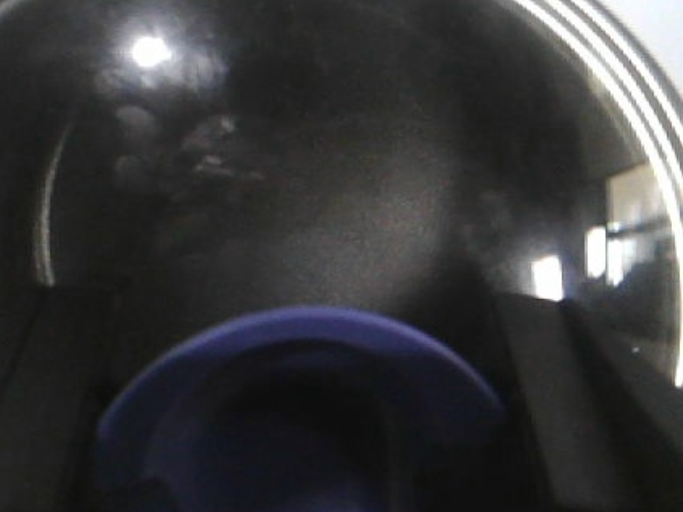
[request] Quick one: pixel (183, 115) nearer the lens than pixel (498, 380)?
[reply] No.
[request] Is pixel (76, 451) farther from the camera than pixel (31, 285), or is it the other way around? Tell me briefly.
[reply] Pixel (31, 285) is the farther one.
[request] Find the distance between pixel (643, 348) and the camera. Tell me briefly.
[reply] Somewhere near 0.191 metres.
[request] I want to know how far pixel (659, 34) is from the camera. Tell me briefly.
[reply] 0.226 metres.
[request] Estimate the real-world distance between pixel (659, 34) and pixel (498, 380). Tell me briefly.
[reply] 0.161 metres
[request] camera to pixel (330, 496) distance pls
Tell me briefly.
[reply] Somewhere near 0.104 metres.
